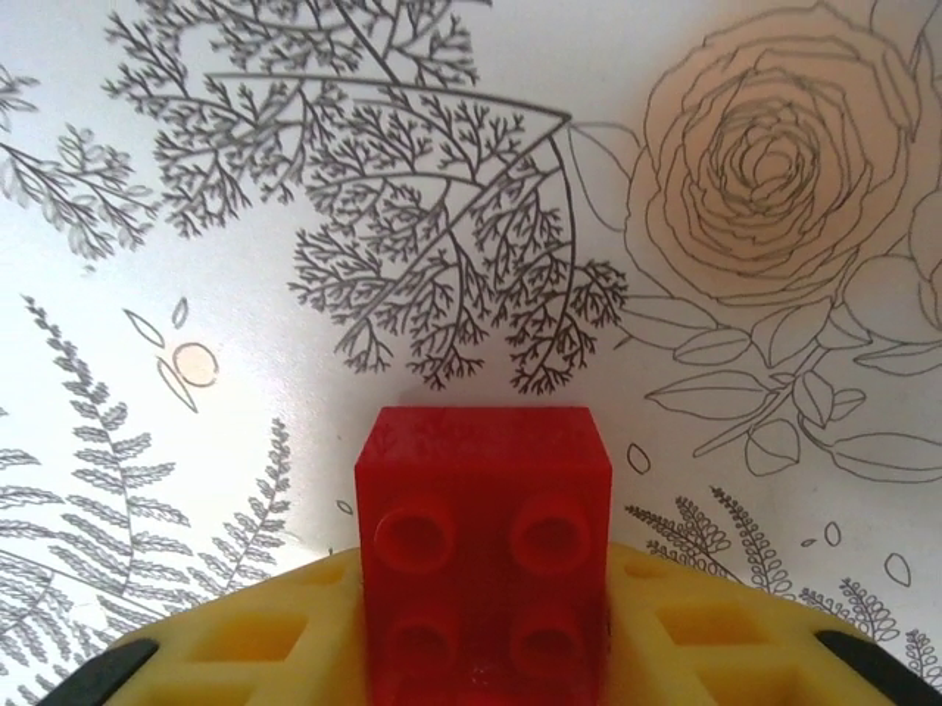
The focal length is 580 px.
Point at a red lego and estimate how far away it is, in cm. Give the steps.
Location: (482, 500)
Opposite edges: (362, 556), (605, 556)
Apparent span = 605 - 362 = 243 px
Physical span ~ 3.1 cm
Depth = focal length * physical span / apparent span = 580 * 3.1 / 243 = 7.4 cm
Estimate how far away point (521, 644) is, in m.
0.075
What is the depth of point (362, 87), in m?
0.078
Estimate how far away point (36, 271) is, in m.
0.089
